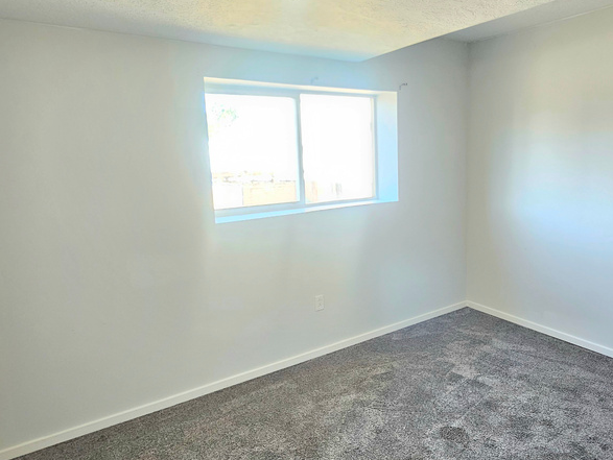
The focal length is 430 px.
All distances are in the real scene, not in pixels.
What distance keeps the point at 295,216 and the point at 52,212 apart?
51.8 inches

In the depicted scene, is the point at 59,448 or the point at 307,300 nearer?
the point at 59,448

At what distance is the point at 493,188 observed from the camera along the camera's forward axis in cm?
342

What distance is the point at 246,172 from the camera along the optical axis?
2.99 m

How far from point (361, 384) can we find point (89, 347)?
1.55 metres

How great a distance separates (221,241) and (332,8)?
1506mm

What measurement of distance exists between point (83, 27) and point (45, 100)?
406mm

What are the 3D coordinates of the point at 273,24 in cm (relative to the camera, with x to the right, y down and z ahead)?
(-14, -103, 219)

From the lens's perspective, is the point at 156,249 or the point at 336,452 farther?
the point at 156,249

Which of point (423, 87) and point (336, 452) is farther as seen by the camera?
point (423, 87)

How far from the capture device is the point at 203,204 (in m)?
2.72

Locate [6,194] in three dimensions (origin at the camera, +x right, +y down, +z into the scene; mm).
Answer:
(-1374, -176, 2311)

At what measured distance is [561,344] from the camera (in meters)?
2.98

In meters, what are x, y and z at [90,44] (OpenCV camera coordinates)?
(-1.05, -0.94, 2.37)

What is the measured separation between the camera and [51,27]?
90.1 inches

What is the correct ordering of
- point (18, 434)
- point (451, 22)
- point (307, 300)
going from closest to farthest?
point (451, 22), point (18, 434), point (307, 300)

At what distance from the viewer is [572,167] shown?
279 centimetres

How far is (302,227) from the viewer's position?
3030mm

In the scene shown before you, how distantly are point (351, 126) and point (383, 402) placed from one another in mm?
2030

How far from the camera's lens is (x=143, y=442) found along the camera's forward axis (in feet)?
8.05

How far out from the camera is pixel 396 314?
3.51m

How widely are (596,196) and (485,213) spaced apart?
38.4 inches

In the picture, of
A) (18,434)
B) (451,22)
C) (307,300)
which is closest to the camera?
(451,22)
